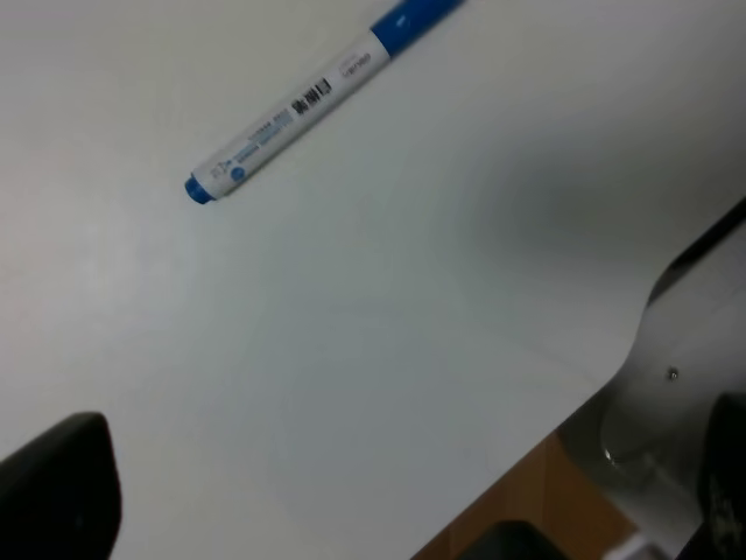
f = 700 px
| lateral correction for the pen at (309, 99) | 3.2 cm to the left |
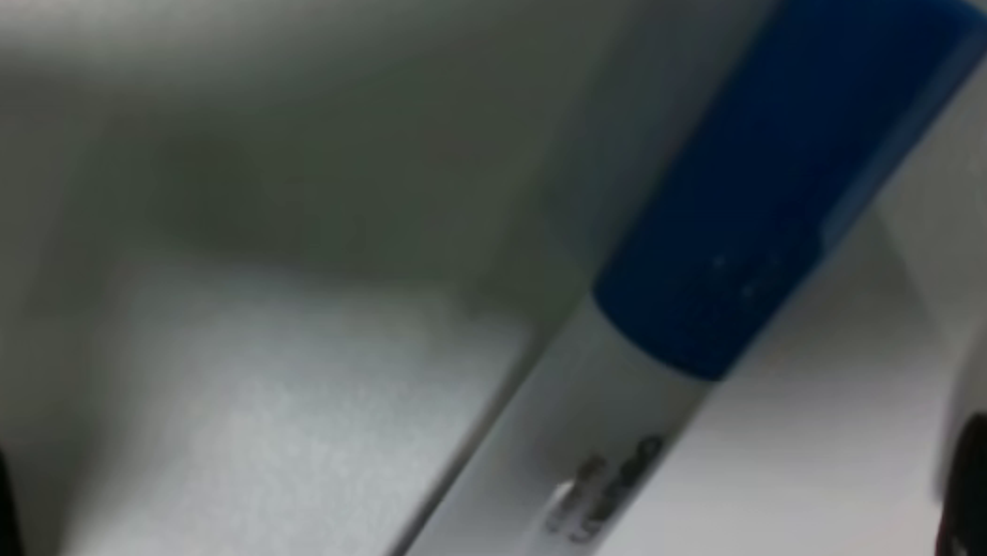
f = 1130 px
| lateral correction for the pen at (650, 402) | 1.6 cm to the right |
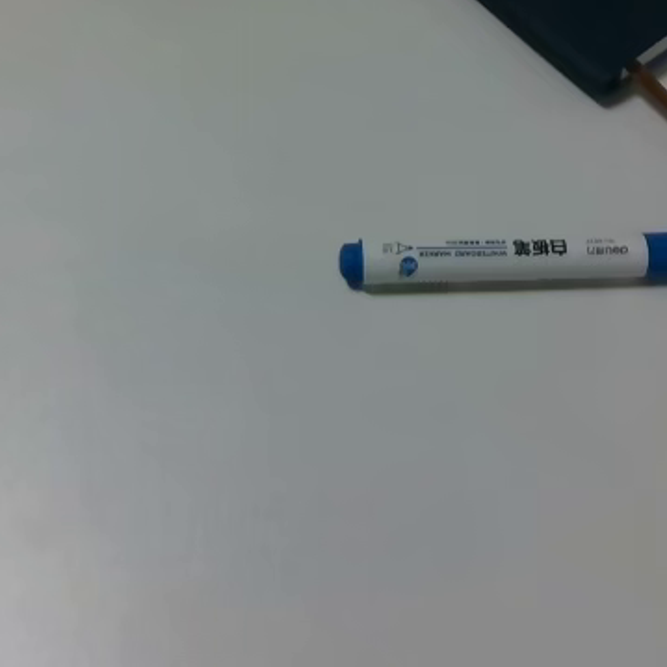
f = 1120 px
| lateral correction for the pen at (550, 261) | 8.0 cm to the right |
